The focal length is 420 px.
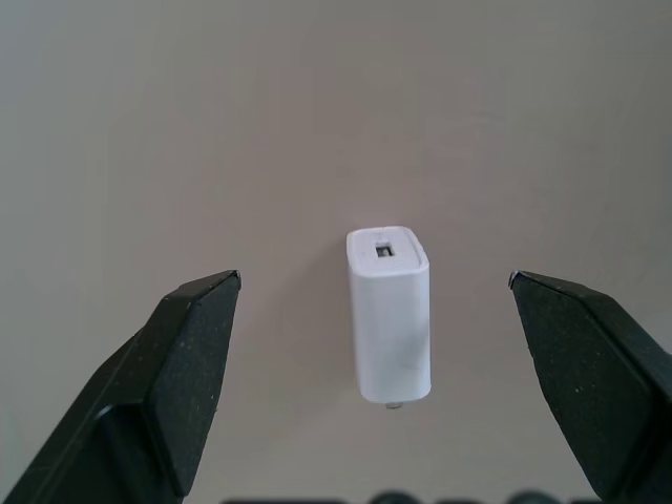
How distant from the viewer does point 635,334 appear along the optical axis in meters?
0.069

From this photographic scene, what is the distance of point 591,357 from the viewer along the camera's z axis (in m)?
0.072

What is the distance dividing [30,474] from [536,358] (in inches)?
3.73

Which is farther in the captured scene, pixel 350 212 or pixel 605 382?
pixel 350 212

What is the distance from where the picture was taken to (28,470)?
53 mm

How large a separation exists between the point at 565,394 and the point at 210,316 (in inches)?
2.84

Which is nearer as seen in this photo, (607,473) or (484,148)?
(607,473)

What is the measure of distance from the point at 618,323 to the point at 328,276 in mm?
105

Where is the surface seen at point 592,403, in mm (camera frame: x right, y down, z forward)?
(45, 27, 72)

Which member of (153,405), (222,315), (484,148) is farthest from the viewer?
(484,148)

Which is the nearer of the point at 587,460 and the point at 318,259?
the point at 587,460

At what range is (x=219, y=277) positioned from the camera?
0.318ft

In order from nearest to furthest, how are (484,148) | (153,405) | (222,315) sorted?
(153,405) < (222,315) < (484,148)

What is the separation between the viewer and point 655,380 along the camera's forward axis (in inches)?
2.37

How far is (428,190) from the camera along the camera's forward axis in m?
0.153

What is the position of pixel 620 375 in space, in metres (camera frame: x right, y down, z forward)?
(0.046, 0.020, 0.065)

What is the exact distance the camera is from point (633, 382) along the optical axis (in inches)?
2.46

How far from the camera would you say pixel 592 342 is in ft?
0.236

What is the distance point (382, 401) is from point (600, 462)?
0.219 feet

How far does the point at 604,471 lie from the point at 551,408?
0.018 metres

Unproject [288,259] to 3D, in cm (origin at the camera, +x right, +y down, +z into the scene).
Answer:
(-1.8, 0.2, 16.1)

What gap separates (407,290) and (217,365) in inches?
2.18

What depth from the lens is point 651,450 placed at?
0.197 ft
